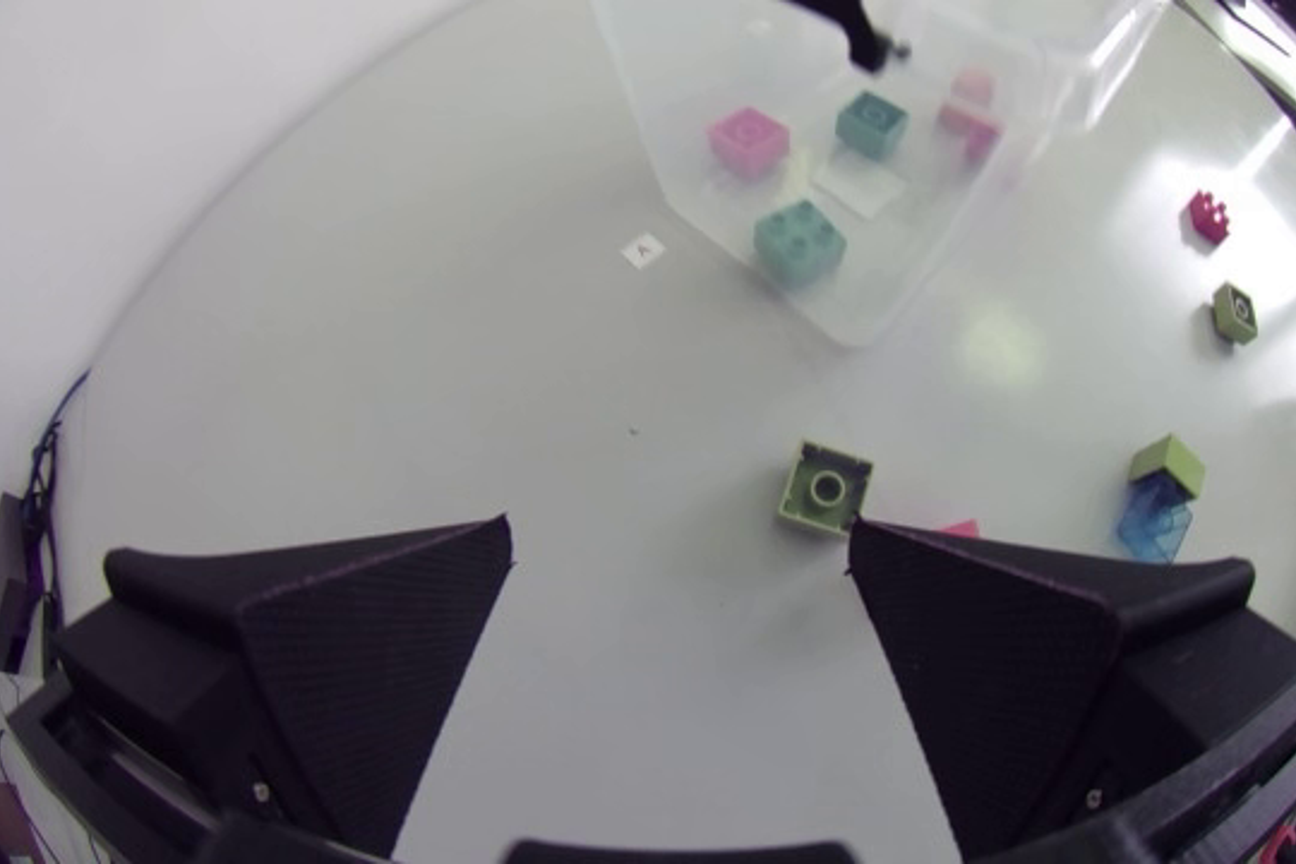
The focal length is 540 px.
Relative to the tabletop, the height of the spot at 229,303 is 0.0 cm.
